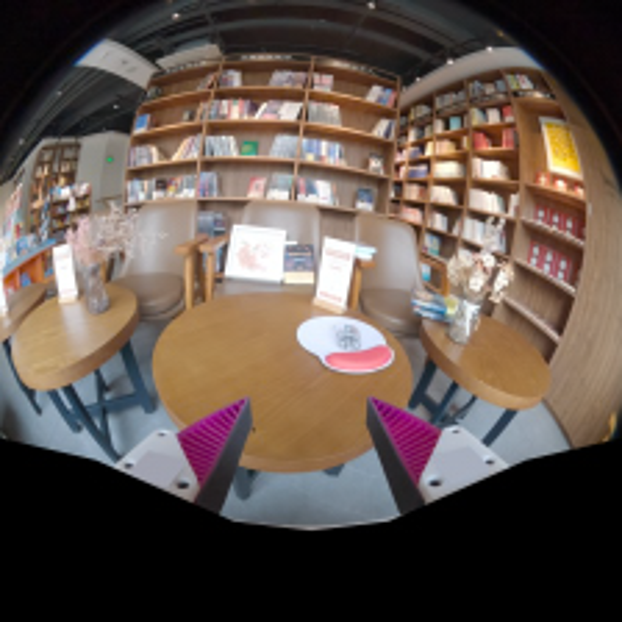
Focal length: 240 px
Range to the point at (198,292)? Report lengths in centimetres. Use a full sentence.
The camera sees the point at (198,292) at a depth of 141.2 centimetres.
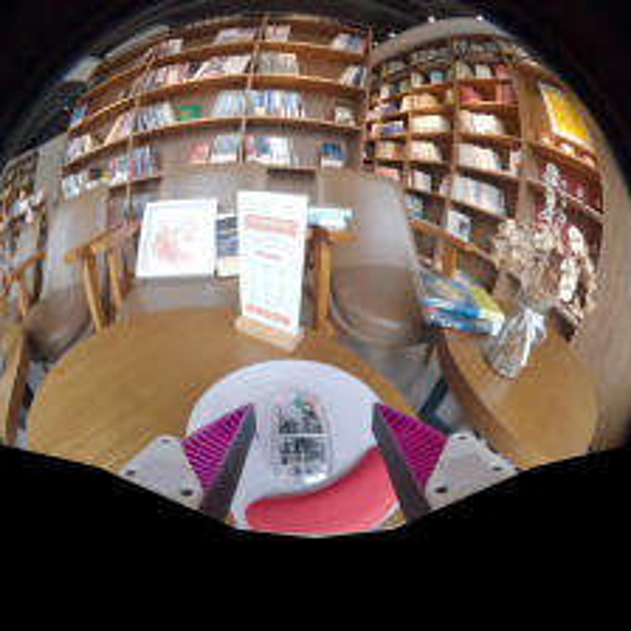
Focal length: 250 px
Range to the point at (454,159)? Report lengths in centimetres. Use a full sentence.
The camera sees the point at (454,159) at a depth of 170.6 centimetres.
